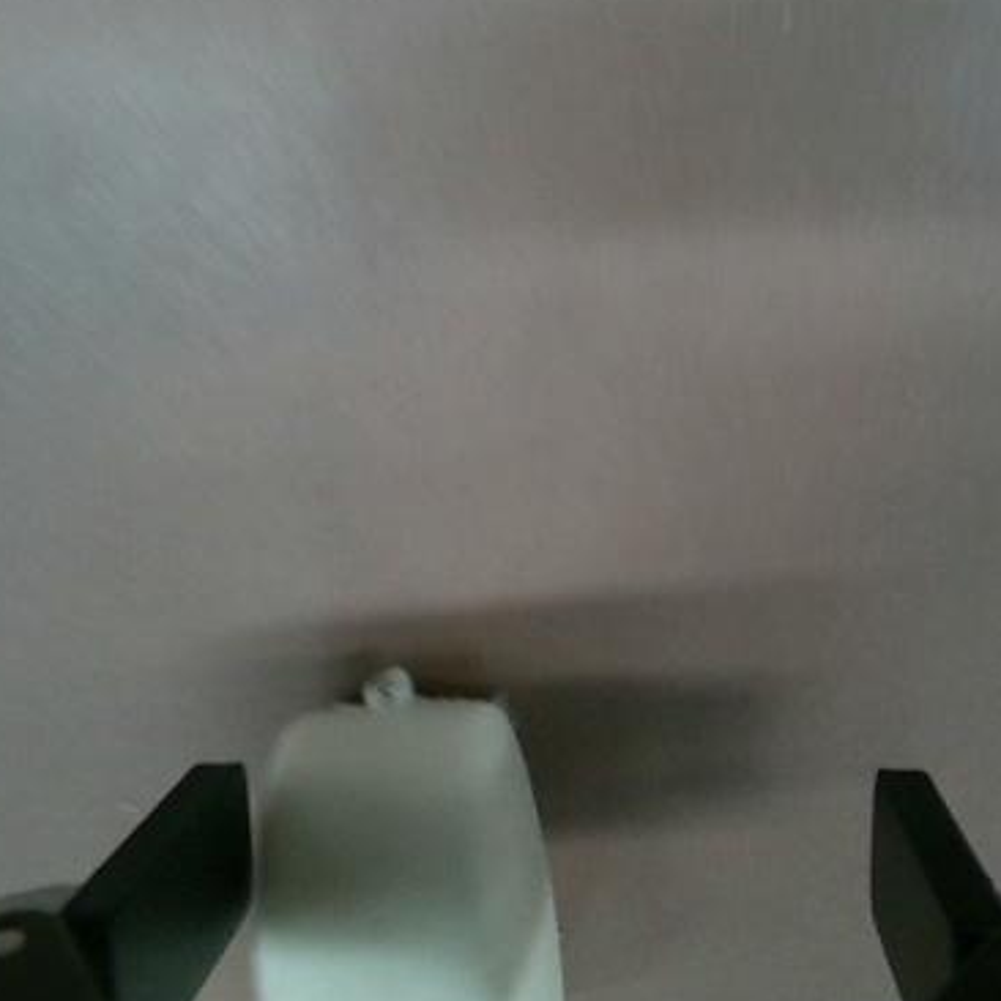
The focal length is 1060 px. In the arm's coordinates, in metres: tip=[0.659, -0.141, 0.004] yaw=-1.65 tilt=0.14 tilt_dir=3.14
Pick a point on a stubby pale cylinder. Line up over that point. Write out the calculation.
Stubby pale cylinder: pixel (408, 958)
Spot straight below the gripper: (560, 831)
Gap right in the picture ≈ -0.018 m
Gap up in the picture ≈ 0.002 m
Picture right, in the arm's axes = (cos(yaw), sin(yaw)) = (cos(-1.65), sin(-1.65)) = (-0.079, -0.997)
Picture up, in the arm's axes = (-sin(yaw), cos(yaw)) = (0.997, -0.079)
Move = gap right × picture right + gap up × picture up = -0.018 × (-0.079, -0.997) + 0.002 × (0.997, -0.079) = (0.003, 0.018) m
New position = tip + move = (0.659, -0.141) + (0.003, 0.018) = (0.662, -0.123) m
Length of the move = √(0.003² + 0.018²) = 0.018 m
Lined up before moving (within 0.02 m)? 0.018 < 0.02, so yes
